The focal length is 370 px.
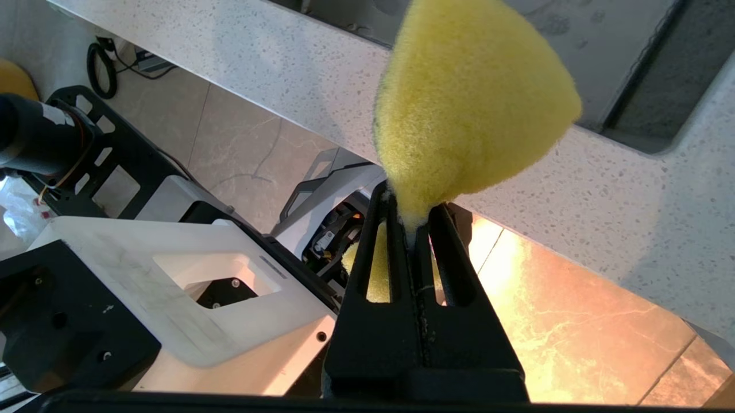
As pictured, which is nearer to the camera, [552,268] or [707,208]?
[707,208]

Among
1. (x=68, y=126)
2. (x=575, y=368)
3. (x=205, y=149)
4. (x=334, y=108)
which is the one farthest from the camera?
(x=205, y=149)

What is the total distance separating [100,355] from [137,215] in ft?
1.049

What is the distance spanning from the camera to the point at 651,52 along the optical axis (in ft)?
1.387

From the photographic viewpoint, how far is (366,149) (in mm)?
354

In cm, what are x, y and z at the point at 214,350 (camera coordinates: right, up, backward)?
(-9.3, -8.7, -22.1)

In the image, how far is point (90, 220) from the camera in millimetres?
246

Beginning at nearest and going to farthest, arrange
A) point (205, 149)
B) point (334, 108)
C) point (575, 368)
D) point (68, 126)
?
1. point (334, 108)
2. point (68, 126)
3. point (575, 368)
4. point (205, 149)

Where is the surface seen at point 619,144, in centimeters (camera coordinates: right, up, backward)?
(19.4, 4.9, -28.5)

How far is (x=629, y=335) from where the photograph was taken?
1.060 m

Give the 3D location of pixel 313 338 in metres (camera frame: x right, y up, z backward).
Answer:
(-0.061, -0.147, -0.411)

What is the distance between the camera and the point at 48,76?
178.3cm

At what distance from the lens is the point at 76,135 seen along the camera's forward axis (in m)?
0.464

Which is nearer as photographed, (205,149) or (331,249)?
(331,249)

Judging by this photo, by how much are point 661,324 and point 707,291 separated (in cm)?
98.1

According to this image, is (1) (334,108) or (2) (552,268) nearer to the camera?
(1) (334,108)

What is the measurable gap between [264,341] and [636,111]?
1.409ft

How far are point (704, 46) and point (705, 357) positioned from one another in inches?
43.00

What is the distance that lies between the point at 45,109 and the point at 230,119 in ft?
3.494

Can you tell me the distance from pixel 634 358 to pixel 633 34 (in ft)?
3.284

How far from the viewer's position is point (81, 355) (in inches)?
7.35

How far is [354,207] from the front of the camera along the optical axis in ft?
3.555

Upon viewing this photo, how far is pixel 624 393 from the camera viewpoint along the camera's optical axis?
3.522 feet
